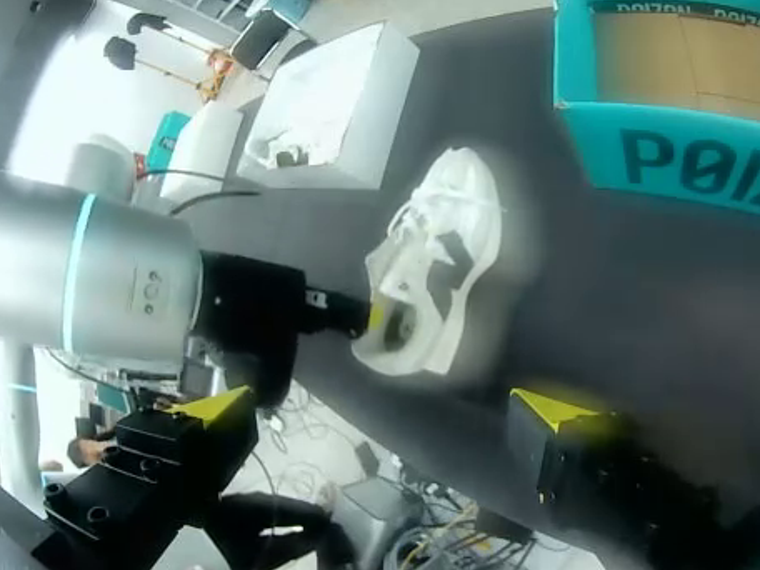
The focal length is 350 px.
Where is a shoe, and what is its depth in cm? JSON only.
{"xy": [442, 239], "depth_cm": 38.5}
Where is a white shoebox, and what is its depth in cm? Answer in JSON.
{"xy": [324, 129], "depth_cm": 65.5}
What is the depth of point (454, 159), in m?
0.398
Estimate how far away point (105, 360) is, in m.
0.151
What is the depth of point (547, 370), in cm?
34.1
